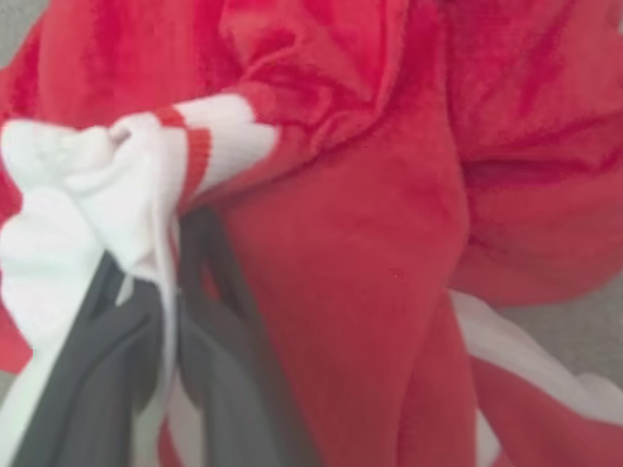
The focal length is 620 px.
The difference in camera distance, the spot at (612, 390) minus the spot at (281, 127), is 45 millimetres.
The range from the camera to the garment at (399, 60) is 109 millimetres.
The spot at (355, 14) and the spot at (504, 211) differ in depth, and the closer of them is the spot at (355, 14).
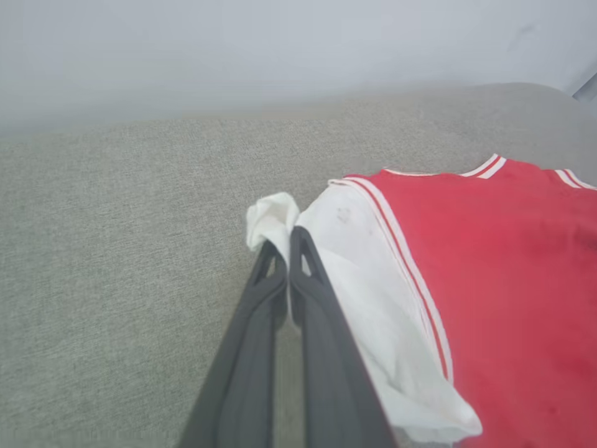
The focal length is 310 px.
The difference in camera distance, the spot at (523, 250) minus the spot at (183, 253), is 38 millimetres.
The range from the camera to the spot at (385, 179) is 275 millimetres.
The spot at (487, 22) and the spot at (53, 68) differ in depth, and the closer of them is the spot at (53, 68).
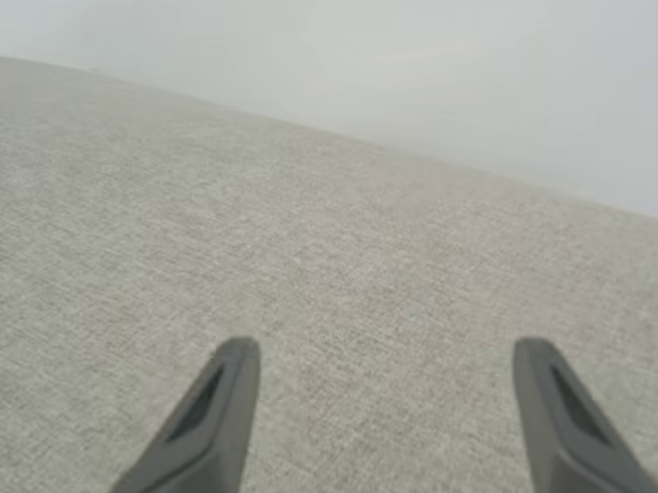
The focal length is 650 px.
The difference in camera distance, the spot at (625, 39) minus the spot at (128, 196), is 142 millimetres.
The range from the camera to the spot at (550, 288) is 227 millimetres.
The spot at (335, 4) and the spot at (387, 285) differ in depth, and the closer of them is the spot at (387, 285).
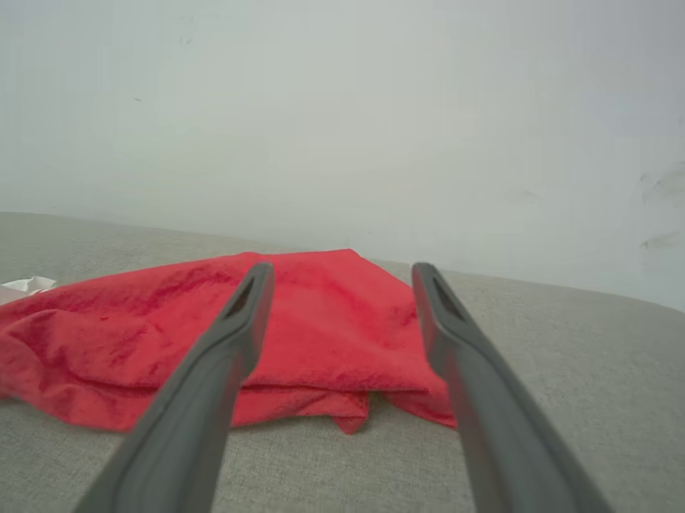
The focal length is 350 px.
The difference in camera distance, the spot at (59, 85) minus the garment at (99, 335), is 373 millimetres.
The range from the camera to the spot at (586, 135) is 472 millimetres.
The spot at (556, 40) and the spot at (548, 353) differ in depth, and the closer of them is the spot at (548, 353).
